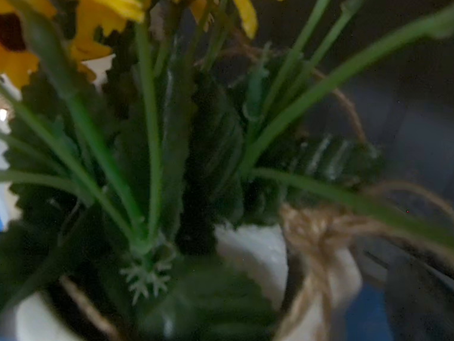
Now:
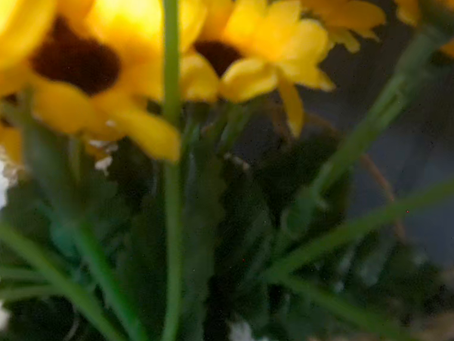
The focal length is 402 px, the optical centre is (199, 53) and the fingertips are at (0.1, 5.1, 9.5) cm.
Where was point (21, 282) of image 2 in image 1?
[31, 170]
